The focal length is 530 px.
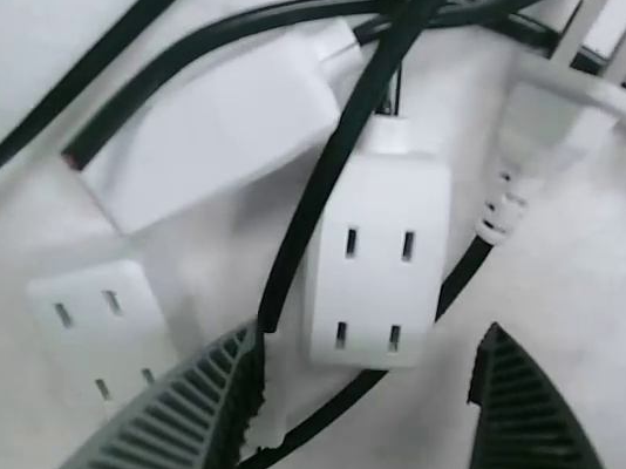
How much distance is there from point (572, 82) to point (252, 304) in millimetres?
89

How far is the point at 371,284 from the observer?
0.114 metres

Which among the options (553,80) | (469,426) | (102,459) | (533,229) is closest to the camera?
(102,459)

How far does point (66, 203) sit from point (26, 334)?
41 millimetres

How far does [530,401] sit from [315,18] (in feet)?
0.277

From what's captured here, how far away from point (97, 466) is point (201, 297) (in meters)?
0.060

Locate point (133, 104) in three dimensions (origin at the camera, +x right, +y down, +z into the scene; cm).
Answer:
(-3.1, -2.2, 9.0)

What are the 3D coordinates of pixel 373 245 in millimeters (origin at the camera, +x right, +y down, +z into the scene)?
(13, 2, 111)

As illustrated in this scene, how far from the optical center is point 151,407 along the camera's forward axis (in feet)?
0.304

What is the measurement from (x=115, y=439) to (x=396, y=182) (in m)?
0.070

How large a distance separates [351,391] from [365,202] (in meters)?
0.063

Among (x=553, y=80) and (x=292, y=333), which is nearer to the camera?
(x=553, y=80)

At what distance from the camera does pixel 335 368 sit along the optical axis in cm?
14.8

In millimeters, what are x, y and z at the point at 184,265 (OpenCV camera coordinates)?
(-33, 8, 134)

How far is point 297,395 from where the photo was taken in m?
0.151

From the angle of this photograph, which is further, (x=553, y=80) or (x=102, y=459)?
(x=553, y=80)

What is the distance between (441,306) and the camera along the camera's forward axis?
134 mm

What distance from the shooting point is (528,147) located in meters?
0.113

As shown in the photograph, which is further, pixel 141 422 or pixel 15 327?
pixel 15 327

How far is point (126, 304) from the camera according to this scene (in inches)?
4.54

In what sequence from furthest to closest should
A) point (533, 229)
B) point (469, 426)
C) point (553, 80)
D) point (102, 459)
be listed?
point (469, 426) > point (533, 229) > point (553, 80) > point (102, 459)

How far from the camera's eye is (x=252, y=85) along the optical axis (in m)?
0.090

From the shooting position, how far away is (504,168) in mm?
119
